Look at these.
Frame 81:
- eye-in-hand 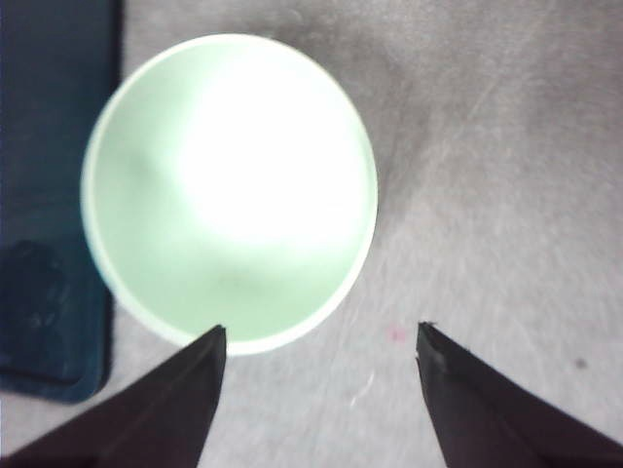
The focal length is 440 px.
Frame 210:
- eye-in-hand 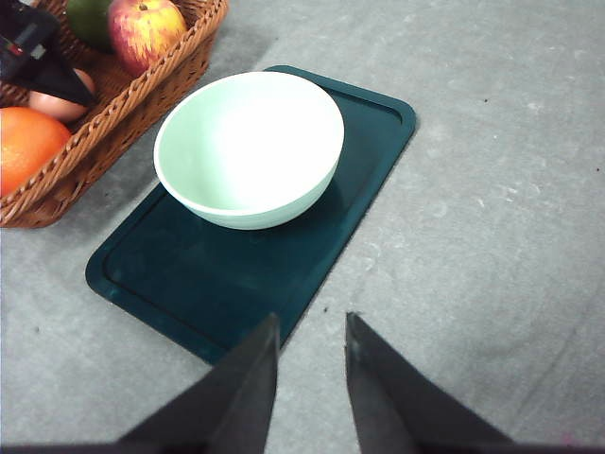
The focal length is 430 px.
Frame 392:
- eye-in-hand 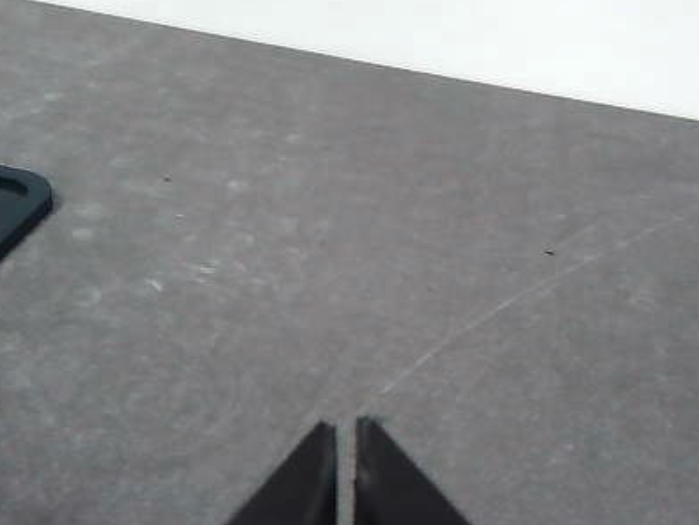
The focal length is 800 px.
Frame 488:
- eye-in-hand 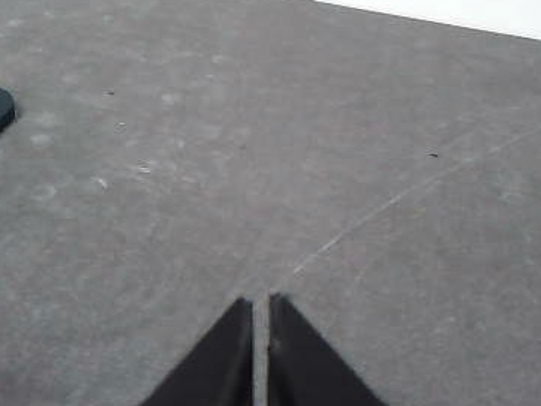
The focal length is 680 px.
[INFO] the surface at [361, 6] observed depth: 704 mm.
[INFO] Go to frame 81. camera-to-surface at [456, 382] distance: 94 mm.
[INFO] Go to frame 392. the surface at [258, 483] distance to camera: 283 mm.
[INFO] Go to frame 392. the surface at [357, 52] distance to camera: 717 mm.
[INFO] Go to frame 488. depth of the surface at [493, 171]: 451 mm.
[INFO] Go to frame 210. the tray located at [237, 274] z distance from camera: 308 mm.
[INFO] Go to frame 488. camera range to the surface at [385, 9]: 703 mm.
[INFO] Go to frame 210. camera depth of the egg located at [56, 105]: 378 mm.
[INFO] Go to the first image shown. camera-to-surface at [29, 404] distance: 288 mm.
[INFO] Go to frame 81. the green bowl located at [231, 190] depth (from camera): 252 mm.
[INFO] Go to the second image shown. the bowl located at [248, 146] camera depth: 353 mm.
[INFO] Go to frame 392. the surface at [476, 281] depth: 421 mm.
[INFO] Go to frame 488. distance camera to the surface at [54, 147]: 397 mm.
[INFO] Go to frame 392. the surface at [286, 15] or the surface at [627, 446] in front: The surface at [627, 446].
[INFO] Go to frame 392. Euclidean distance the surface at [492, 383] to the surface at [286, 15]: 466 mm.
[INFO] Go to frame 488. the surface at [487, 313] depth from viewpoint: 334 mm.
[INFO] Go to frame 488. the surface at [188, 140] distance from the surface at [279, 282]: 137 mm.
